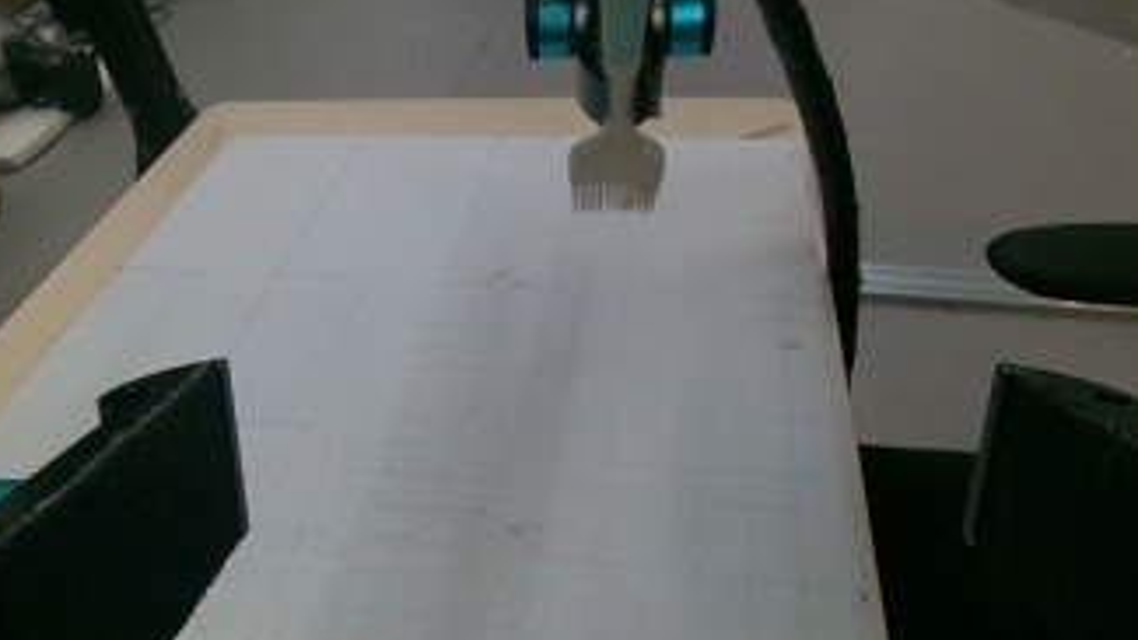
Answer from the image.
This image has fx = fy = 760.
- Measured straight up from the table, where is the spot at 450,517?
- approximately 0.0 cm
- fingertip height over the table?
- approximately 24.4 cm
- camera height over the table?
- approximately 33.0 cm
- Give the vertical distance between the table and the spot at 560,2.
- approximately 24.7 cm
